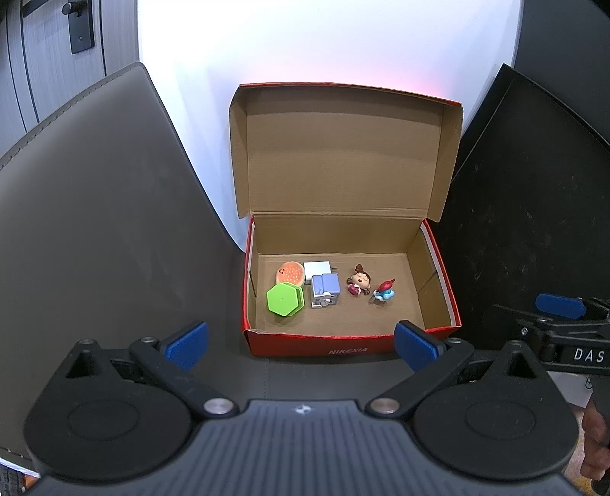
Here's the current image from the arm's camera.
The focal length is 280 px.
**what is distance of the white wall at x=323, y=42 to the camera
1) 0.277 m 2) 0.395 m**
1

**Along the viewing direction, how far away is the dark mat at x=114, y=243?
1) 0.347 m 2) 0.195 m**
2

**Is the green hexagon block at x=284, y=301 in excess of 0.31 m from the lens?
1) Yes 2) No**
1

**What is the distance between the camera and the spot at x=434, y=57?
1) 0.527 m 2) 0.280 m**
2

